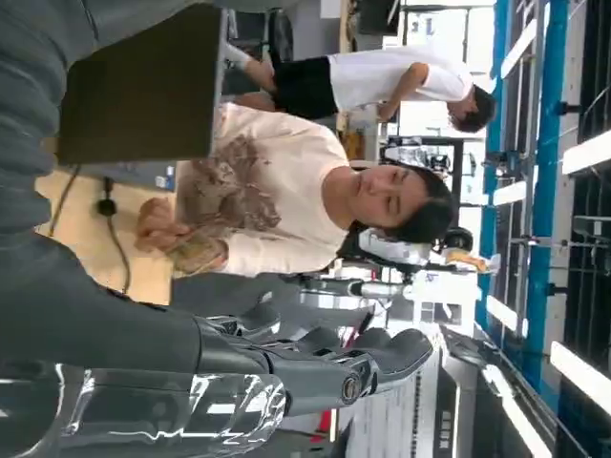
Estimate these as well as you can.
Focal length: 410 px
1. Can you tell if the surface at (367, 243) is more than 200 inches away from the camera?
No
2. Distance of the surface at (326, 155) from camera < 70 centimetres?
No
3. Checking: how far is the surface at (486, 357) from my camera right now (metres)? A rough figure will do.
4.83
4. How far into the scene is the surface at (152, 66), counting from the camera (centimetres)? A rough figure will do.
43
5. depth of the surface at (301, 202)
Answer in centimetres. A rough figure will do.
103
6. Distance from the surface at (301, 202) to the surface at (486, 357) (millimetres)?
4682
